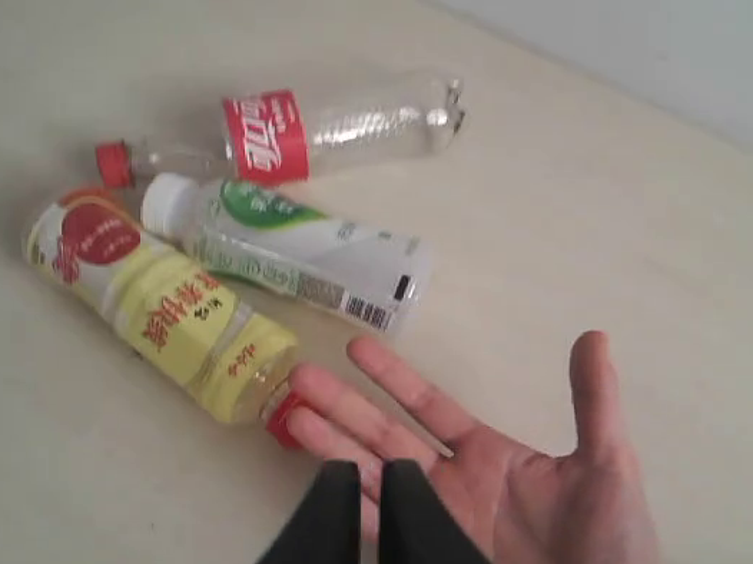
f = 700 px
(1) If each object's y is its pixel distance from the top edge of the image, which is farther from zero, the yellow-label bottle at <162, 322> or the red label at <299, 132>? Answer in JSON.
Solution: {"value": "the yellow-label bottle"}
(2) To slide the yellow-label bottle at <162, 322> toward the white-green bottle at <291, 244>, which way should I push it, right or left, from the camera's view? Answer in JSON.
Solution: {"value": "right"}
(3) Suppose the red label at <299, 132> is dragged straight away from the yellow-label bottle at <162, 322>. Which way does it move in the camera's view, right or left? Answer in JSON.
Solution: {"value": "right"}
